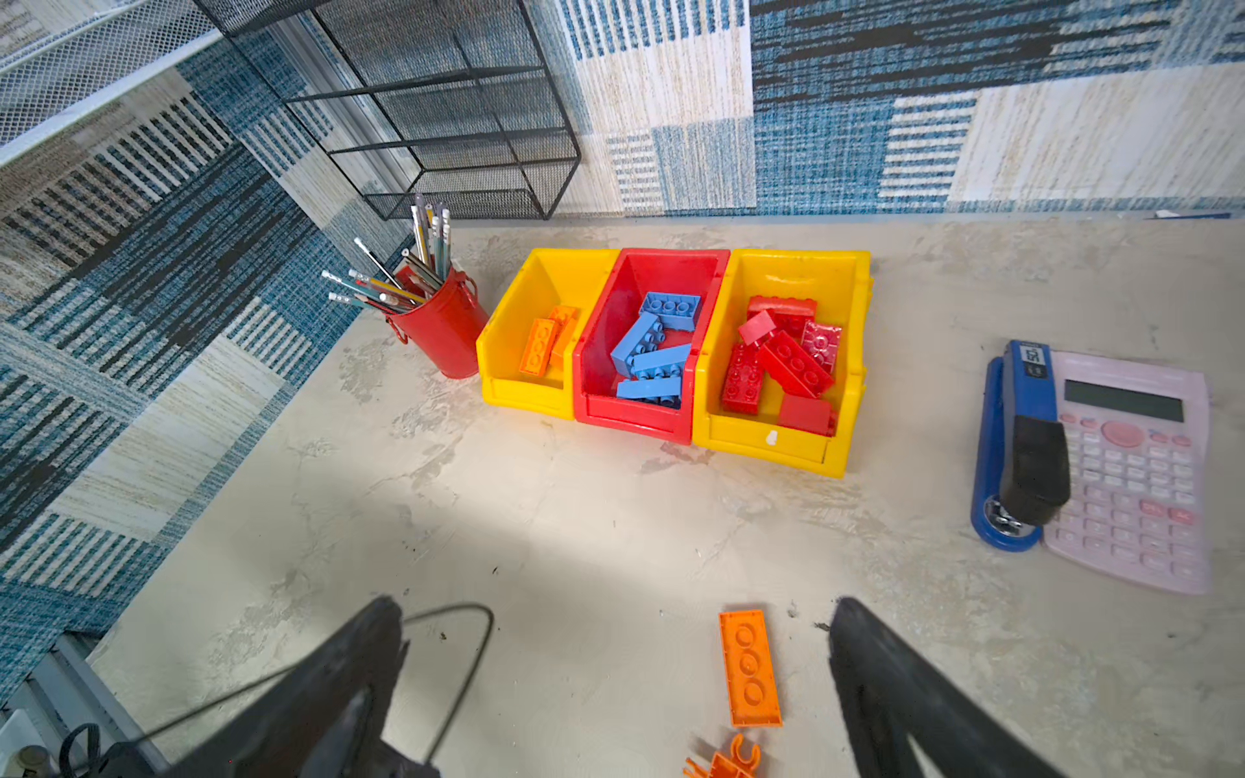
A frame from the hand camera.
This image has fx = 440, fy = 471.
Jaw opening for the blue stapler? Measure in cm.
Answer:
Approx. 6.1 centimeters
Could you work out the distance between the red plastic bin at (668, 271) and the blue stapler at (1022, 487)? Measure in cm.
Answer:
Approx. 32.9 centimeters
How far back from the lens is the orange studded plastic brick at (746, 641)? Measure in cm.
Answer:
Approx. 31.2 centimeters
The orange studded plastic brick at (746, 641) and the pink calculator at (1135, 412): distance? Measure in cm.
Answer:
Approx. 31.4 centimeters
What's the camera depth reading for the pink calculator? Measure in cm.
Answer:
Approx. 30.9 centimeters
